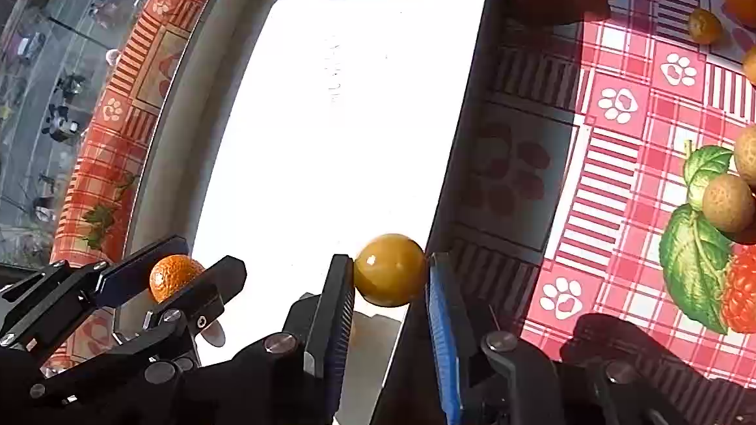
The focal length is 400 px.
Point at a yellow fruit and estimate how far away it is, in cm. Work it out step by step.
Location: (390, 270)
Opposite edges: (389, 233), (389, 308)
Size in pixels = 308 − 233 = 75 px
Physical size ≈ 2.3 cm
Distance from the camera = focal length × physical size ÷ size in pixels = 400 × 2.3 ÷ 75 = 12.3 cm
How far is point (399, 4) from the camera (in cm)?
22.8
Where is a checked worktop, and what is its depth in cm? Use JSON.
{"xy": [612, 106], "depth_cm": 16.9}
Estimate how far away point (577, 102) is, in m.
0.18
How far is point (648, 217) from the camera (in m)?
0.15
